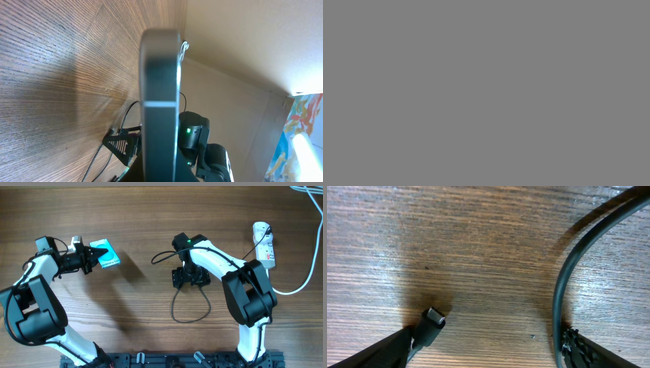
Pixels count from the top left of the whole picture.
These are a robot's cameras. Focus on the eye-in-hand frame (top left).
How far would my fingertips travel in a straight line to get to the phone near <161, 101> in centimeters? The distance from the fingertips to the phone near <161, 101> is 5.2 centimetres.
